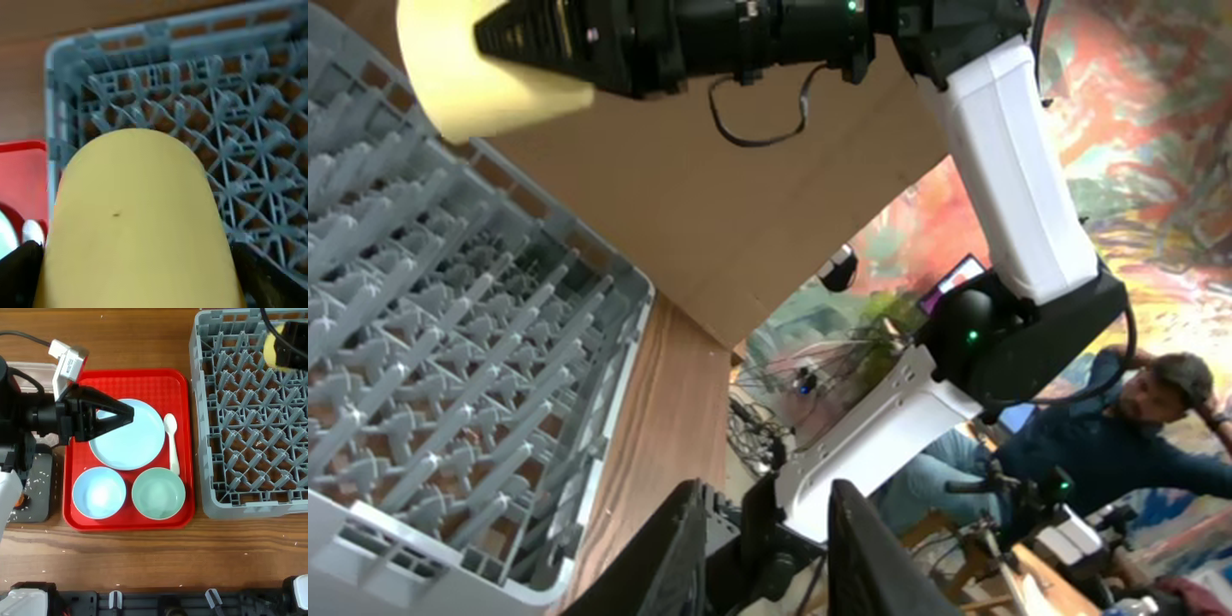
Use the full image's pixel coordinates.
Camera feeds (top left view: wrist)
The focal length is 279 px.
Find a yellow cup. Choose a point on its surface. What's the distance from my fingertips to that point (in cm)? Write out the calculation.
Where the fingertips would meet: pixel (132, 255), depth: about 9.5 cm
Yellow cup: pixel (136, 213), depth: about 7.6 cm
Ahead = object depth - fingertip depth = 7.6 - 9.5 = -1.9 cm
Right of the fingertips: about 0.1 cm
Down from the fingertips: about -1.8 cm
Distance = sqrt(ahead^2 + right^2 + down^2) = sqrt((-1.9)^2 + 0.1^2 + (-1.8)^2) = 2.6 cm
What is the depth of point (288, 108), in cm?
37.7
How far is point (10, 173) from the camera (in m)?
0.448
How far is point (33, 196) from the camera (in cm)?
43.2
